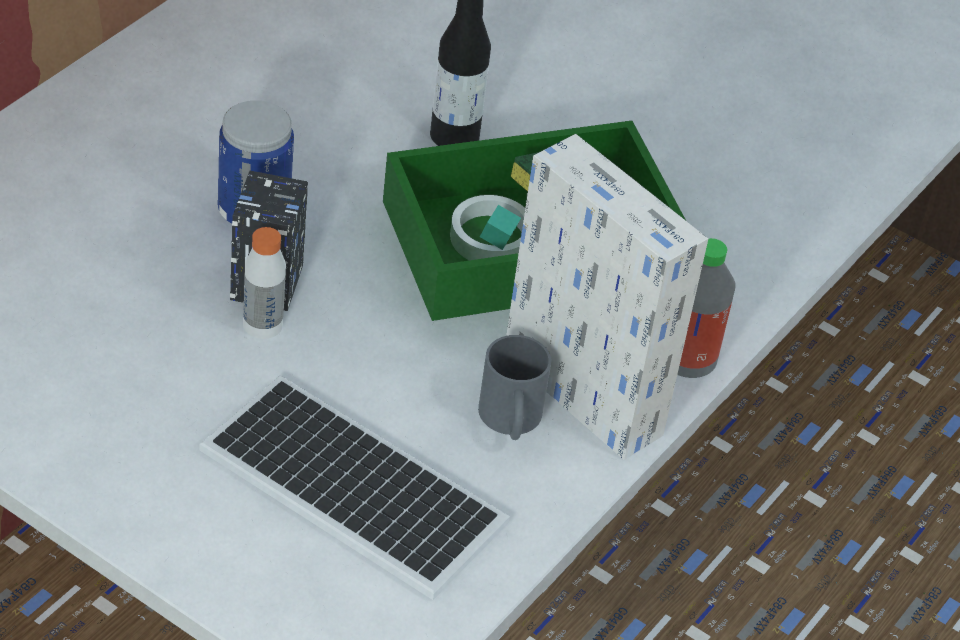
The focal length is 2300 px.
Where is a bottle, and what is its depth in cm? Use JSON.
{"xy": [264, 285], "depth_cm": 244.1}
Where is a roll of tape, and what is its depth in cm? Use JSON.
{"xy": [477, 210], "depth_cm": 265.9}
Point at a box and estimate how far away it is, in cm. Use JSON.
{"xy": [605, 292], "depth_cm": 231.9}
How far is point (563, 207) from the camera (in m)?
2.312
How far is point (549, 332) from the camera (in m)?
2.428
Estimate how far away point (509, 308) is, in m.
2.568
